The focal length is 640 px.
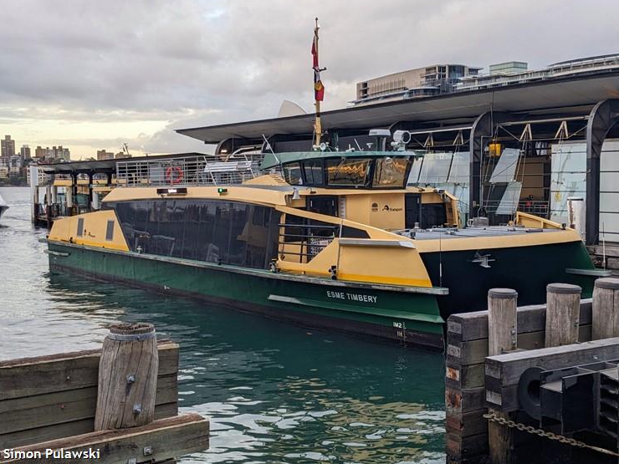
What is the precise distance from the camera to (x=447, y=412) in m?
6.99

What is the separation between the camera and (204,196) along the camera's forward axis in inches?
695

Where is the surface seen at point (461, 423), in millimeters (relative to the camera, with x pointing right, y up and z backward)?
(1624, -2049, -6782)

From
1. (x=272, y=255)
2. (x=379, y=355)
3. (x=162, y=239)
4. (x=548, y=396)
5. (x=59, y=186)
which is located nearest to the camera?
(x=548, y=396)

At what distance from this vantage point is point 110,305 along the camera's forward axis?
18.5 m

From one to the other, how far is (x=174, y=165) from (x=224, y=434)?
1426 centimetres

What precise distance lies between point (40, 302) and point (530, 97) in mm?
19020

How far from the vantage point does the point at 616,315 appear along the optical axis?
24.5 ft

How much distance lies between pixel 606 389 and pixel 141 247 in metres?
16.6

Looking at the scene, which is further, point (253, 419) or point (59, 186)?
point (59, 186)

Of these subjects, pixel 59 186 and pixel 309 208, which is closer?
pixel 309 208

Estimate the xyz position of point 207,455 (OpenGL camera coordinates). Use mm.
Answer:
(-1324, -2887, -8245)

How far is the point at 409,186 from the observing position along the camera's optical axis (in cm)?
1677

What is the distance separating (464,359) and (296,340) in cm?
741

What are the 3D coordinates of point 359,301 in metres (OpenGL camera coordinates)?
(1.06, -1.48, -13.54)

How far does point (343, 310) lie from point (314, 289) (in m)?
0.83

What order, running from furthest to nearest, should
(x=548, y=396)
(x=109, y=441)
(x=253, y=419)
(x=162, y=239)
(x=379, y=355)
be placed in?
(x=162, y=239) → (x=379, y=355) → (x=253, y=419) → (x=548, y=396) → (x=109, y=441)

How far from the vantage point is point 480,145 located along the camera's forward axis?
26.1 meters

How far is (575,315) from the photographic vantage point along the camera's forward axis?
723 cm

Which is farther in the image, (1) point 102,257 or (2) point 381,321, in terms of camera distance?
(1) point 102,257

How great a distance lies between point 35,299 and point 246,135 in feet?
87.8

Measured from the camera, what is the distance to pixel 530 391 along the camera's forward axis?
254 inches

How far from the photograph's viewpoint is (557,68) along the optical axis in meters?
59.8
